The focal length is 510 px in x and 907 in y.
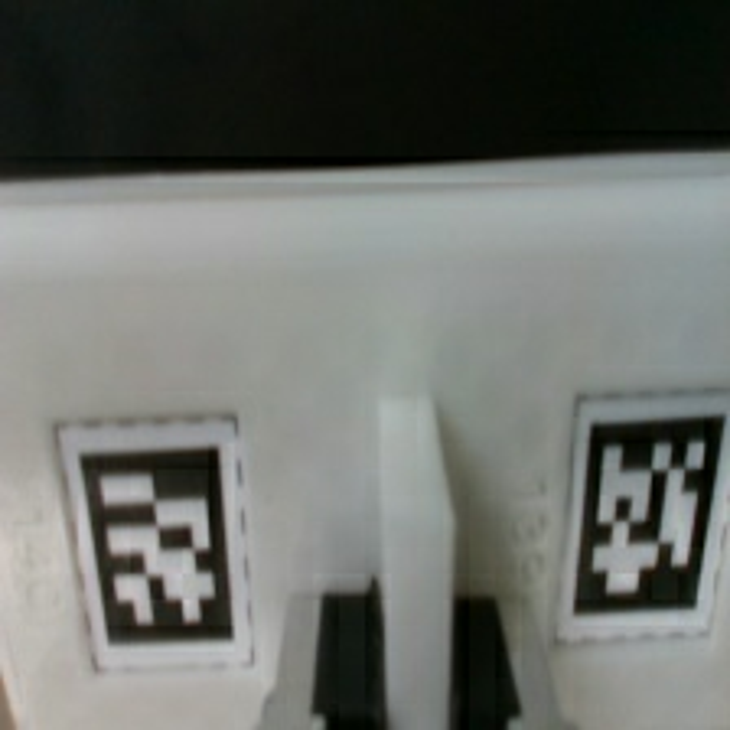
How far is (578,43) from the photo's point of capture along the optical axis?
0.375ft

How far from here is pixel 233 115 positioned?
0.387 ft

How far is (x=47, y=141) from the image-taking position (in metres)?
0.120

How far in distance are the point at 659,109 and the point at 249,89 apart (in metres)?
0.093

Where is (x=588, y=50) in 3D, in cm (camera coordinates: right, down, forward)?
(4.8, -3.8, 11.5)

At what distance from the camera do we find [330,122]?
11.8 centimetres

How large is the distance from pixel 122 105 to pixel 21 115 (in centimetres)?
2.4

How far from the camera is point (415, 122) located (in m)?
0.118

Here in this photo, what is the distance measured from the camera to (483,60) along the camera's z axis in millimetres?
115

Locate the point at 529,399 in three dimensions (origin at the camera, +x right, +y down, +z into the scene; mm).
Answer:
(22, 3, 70)

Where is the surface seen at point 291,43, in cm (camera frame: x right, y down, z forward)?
(-1.7, -3.9, 11.5)

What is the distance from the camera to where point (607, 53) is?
11.5 centimetres

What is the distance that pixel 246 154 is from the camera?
0.392ft

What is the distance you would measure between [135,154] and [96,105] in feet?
0.033

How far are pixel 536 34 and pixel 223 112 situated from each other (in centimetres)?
7.1

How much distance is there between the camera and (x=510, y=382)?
0.069m

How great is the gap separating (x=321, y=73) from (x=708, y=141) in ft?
0.292
